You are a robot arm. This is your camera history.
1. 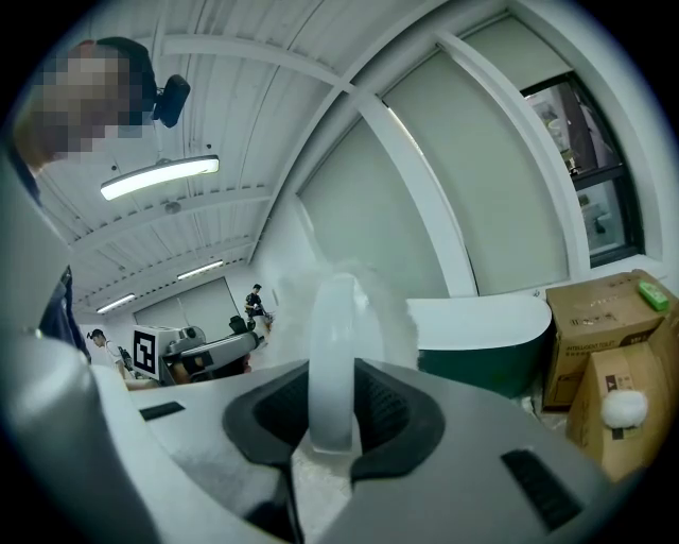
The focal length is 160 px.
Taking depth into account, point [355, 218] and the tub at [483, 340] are 169 cm apart.
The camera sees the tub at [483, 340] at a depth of 96 cm.
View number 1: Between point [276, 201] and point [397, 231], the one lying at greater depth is point [276, 201].
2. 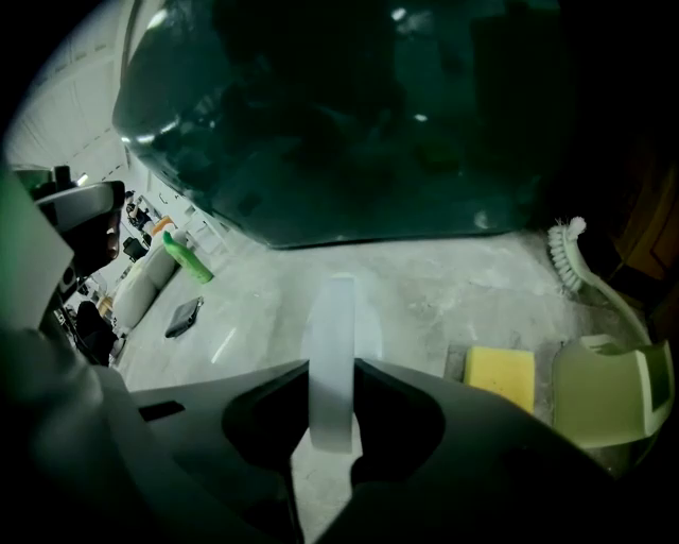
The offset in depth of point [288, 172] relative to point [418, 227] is -5 cm.
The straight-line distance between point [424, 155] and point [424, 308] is 18 cm.
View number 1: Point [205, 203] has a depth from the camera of 163 cm.
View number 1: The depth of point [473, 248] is 104 cm.
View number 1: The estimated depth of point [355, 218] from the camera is 175 cm.
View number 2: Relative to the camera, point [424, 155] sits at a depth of 14 cm.
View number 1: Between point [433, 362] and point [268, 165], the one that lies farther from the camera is point [268, 165].
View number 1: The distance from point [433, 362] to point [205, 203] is 281 cm.
